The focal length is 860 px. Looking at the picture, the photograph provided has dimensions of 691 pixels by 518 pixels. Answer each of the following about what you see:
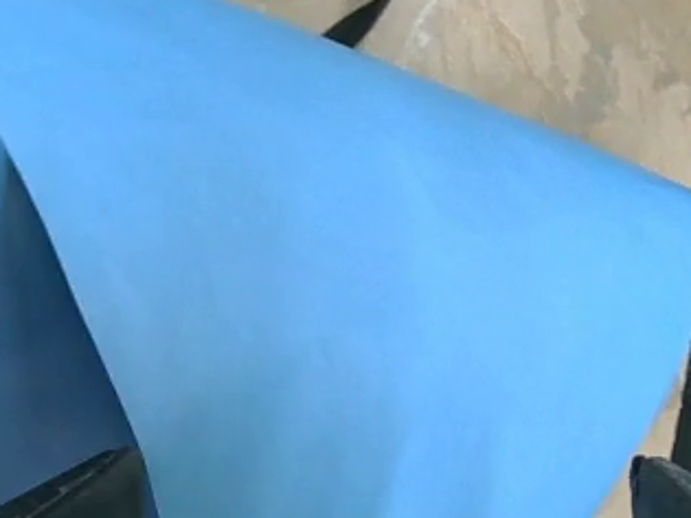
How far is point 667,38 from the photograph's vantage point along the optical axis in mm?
380

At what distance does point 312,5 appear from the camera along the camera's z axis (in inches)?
12.80

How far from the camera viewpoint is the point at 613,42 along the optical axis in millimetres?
370

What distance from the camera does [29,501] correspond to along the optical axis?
117 millimetres

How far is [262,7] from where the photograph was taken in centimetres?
31.9
